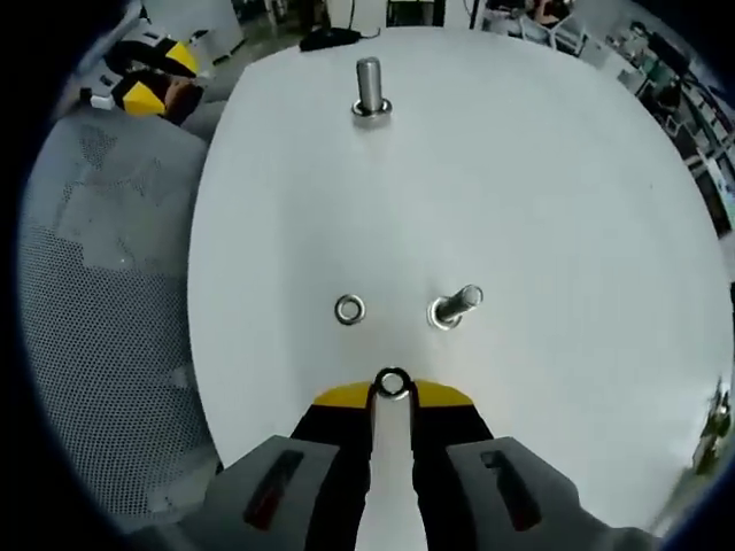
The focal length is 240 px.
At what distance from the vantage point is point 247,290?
6.12 inches

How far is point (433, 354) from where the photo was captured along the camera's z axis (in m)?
0.139

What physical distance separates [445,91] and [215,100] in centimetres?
85.1

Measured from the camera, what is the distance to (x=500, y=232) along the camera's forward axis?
159mm

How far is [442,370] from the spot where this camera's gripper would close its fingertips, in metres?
0.025

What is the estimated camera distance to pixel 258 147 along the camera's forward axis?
19.8 cm

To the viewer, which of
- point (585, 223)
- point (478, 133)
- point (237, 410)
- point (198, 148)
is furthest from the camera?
point (198, 148)

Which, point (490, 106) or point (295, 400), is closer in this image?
point (295, 400)

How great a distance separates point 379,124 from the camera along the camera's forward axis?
194 mm

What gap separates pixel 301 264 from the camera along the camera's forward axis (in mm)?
159

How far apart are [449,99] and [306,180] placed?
0.582ft

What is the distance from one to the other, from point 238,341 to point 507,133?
295 mm

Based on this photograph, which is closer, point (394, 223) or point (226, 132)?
point (394, 223)

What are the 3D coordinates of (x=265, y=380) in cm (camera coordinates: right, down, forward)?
(-7.9, 7.1, 13.7)

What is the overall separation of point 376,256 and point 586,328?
0.169 m

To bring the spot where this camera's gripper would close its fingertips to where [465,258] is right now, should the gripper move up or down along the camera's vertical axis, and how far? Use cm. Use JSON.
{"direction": "up", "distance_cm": 6.6}

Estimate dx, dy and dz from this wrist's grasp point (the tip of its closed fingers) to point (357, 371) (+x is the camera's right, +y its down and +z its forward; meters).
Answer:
(-0.027, 0.003, 0.010)

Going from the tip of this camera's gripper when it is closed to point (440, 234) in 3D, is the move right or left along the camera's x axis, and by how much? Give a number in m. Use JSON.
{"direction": "right", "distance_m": 0.026}

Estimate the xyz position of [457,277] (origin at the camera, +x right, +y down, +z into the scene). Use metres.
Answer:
(0.047, 0.002, 0.151)

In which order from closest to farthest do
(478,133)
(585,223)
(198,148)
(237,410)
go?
(237,410)
(585,223)
(478,133)
(198,148)

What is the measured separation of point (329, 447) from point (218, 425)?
14.9 centimetres

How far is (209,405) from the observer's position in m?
0.131

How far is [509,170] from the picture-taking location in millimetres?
175

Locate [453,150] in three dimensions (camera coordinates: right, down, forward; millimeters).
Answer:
(58, -105, 182)

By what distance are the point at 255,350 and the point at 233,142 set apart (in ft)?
0.743

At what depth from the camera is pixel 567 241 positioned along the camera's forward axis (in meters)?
0.154

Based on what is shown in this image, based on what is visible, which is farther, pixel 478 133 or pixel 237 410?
pixel 478 133
